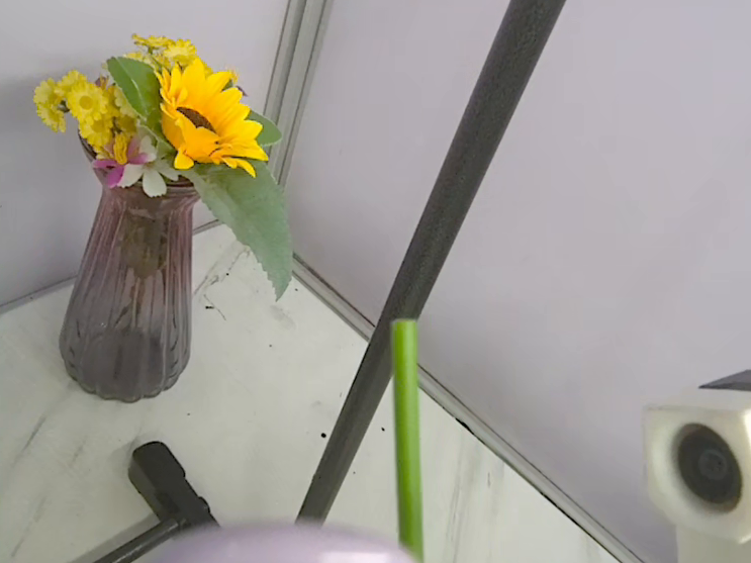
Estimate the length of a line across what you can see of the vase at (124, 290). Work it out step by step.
True span ≈ 8.7 cm
Edges: (74, 288), (190, 293)
Span in pixels = √((190 - 74)² + (293 - 288)²) = 116 px
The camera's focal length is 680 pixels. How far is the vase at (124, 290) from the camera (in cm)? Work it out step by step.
Depth = focal length · true span / span in pixels = 680 · 8.7 / 116 = 51.0 cm
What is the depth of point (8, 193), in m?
0.556
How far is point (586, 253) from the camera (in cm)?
62.2
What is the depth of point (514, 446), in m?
0.752
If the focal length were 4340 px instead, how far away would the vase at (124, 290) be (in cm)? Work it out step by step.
Depth = focal length · true span / span in pixels = 4340 · 8.7 / 116 = 325.5 cm
